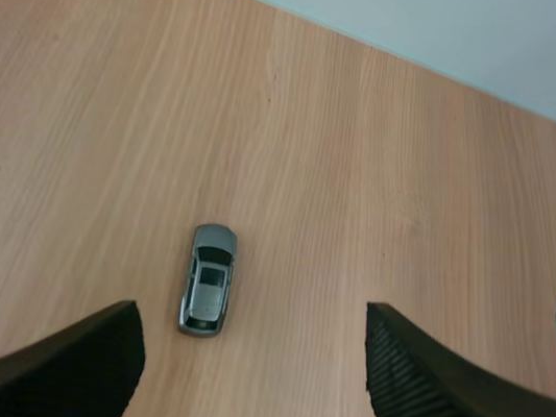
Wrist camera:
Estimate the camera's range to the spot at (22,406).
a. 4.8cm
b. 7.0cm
b. 7.0cm
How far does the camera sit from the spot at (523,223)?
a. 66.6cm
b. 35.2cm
b. 35.2cm
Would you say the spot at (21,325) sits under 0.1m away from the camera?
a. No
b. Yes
a. No
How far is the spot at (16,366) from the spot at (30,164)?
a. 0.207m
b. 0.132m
a. 0.207m
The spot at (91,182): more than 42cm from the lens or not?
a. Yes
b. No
b. No
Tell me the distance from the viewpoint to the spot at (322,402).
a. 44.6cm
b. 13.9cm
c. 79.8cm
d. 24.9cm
d. 24.9cm
